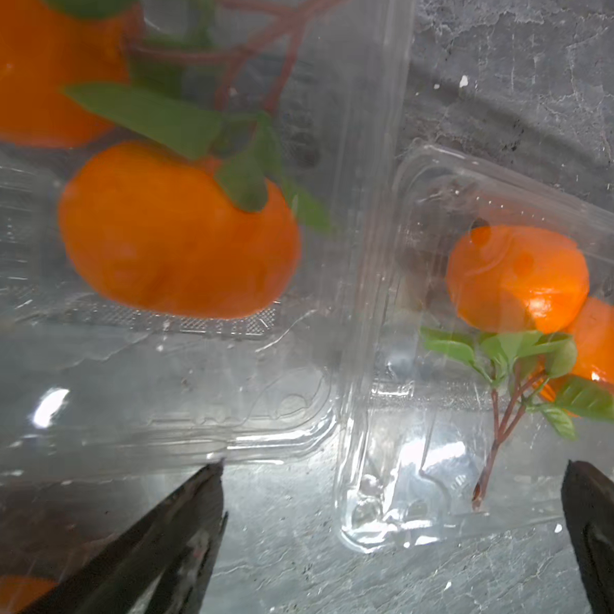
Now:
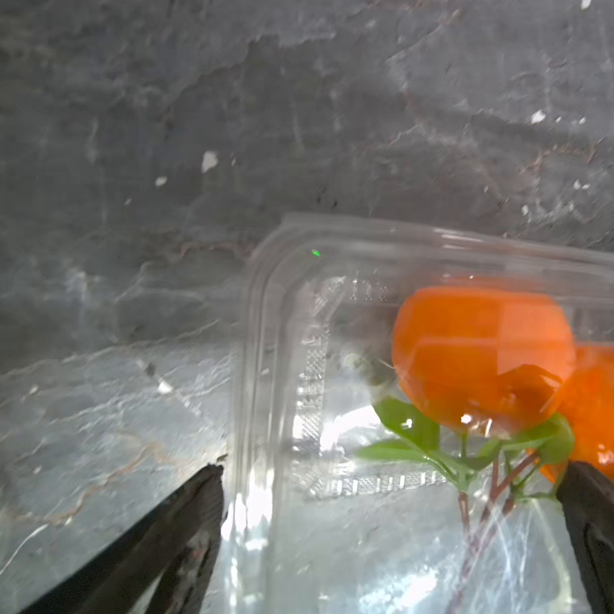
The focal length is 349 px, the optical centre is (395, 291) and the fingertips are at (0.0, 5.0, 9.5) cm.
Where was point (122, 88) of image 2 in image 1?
[431, 21]
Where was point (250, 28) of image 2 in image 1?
[502, 5]
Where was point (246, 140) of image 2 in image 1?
[485, 74]
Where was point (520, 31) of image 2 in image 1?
out of view
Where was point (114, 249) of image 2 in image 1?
[403, 122]
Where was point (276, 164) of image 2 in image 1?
[497, 95]
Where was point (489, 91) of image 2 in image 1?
out of view
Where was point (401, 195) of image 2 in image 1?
[558, 137]
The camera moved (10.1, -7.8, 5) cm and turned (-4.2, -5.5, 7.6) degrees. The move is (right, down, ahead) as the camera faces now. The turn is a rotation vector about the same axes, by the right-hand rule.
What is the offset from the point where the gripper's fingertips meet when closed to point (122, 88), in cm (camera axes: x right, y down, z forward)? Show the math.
Same point in image 1: (431, 21)
Lens distortion: small
Without the rotation = (431, 21) rotated by (4.2, 5.5, -7.6) degrees = (428, -30)
Shift in x = 428 − 122 = 306 px
Pixels from centre = 428 − 395 = 33 px
Depth = (focal length × move right − pixels from centre × move ahead) ÷ shift = (349 × 10.1 − 33 × 5) ÷ 306 = (3524.9 − 165) ÷ 306 = 3359.9 ÷ 306 = 11.0 cm
Right of the camera ≈ -8.6 cm
Down from the camera ≈ -6.0 cm
Offset = (right, down, depth) − fingertips = (-8.6, -6.0, 11.0) − (0.0, 5.0, 9.5) = (-8.6, -11.0, 1.5) cm
If I closed now, would that point be between the fingertips? no
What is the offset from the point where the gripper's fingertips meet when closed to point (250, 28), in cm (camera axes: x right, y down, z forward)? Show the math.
Same point in image 1: (502, 5)
Lens distortion: small
Without the rotation = (502, 5) rotated by (4.2, 5.5, -7.6) degrees = (504, -66)
Shift in x = 504 − 250 = 254 px
Pixels from centre = 504 − 395 = 109 px
Depth = (focal length × move right − pixels from centre × move ahead) ÷ shift = (349 × 10.1 − 109 × 5) ÷ 254 = (3524.9 − 545) ÷ 254 = 2979.9 ÷ 254 = 11.7 cm
Right of the camera ≈ -4.8 cm
Down from the camera ≈ -8.3 cm
Offset = (right, down, depth) − fingertips = (-4.8, -8.3, 11.7) − (0.0, 5.0, 9.5) = (-4.8, -13.3, 2.2) cm
If I closed now, would that point be between the fingertips? no
